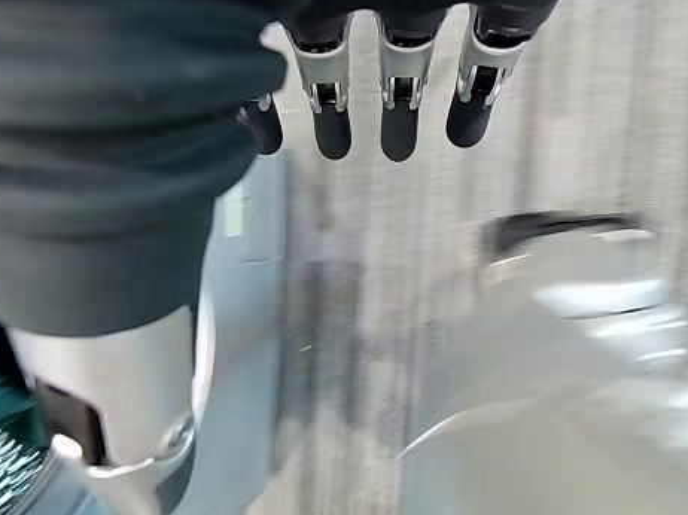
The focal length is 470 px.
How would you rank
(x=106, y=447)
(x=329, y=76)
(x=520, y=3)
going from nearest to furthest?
(x=106, y=447) → (x=520, y=3) → (x=329, y=76)

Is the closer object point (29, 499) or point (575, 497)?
point (575, 497)

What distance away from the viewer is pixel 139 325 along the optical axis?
0.064 metres

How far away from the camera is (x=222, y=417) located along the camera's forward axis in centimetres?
56.2

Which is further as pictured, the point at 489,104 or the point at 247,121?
the point at 489,104

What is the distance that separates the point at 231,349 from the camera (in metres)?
0.573

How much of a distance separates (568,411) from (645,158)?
0.444m

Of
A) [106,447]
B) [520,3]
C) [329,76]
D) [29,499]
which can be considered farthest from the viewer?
[29,499]

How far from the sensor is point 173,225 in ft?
0.205

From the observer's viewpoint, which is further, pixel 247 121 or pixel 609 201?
pixel 609 201

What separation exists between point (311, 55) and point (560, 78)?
0.535m

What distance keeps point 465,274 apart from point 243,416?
342 millimetres

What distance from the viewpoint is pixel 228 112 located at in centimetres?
6.5

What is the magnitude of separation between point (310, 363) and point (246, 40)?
2.162 feet

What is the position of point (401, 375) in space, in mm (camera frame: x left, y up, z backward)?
(-80, -166, -644)

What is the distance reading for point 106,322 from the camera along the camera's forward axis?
0.062m

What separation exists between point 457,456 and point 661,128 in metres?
0.515

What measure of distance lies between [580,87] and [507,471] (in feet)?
1.696

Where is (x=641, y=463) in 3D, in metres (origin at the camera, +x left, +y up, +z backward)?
(-0.130, -0.090, -0.198)

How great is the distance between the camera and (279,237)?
0.669m

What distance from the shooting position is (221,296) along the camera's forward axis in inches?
21.64

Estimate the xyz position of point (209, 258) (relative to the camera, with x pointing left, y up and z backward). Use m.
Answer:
(0.150, -0.001, -0.527)

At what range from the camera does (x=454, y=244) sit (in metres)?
0.610
